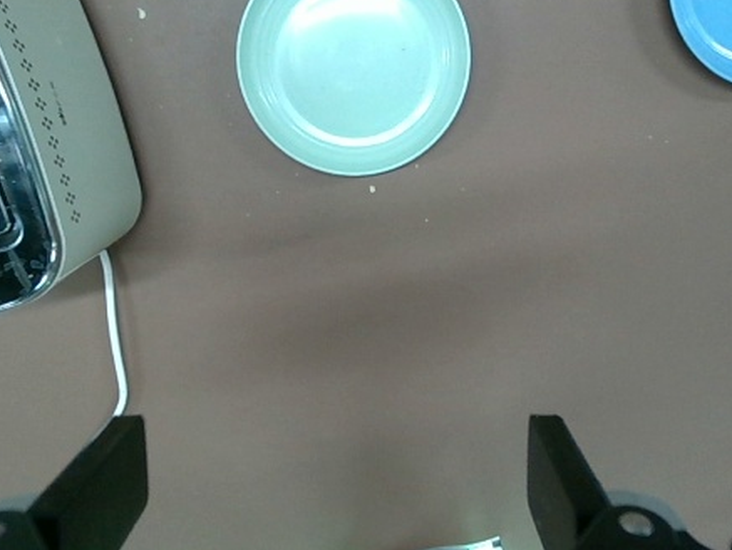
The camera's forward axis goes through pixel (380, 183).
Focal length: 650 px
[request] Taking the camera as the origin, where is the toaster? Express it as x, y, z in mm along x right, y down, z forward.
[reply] (-242, -101, 411)
